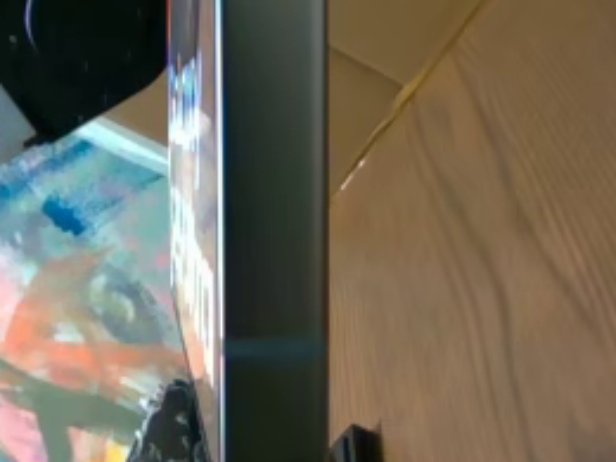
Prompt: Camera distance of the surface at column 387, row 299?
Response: 27.5 inches.

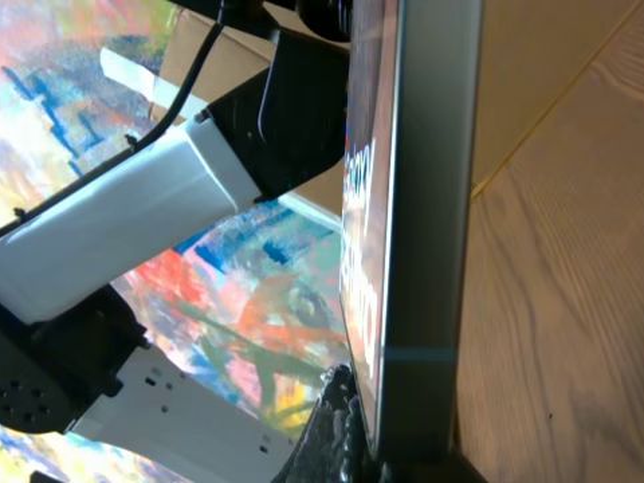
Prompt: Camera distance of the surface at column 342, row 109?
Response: 8.3 inches.

